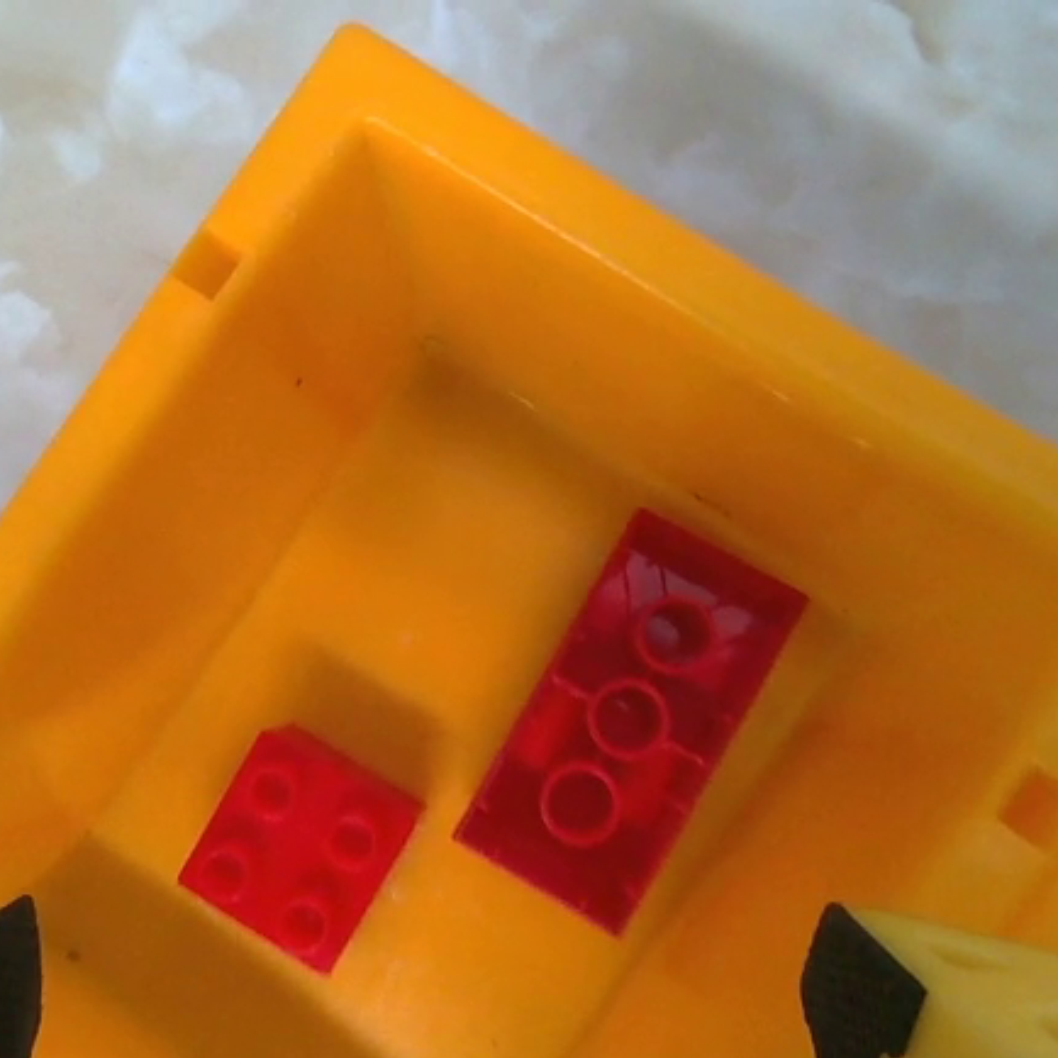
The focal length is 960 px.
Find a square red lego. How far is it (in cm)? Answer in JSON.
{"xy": [303, 844], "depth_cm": 16.5}
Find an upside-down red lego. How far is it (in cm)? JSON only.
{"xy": [632, 722], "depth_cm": 15.9}
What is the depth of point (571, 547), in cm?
18.4
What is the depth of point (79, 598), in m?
0.127
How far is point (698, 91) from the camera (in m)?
0.191
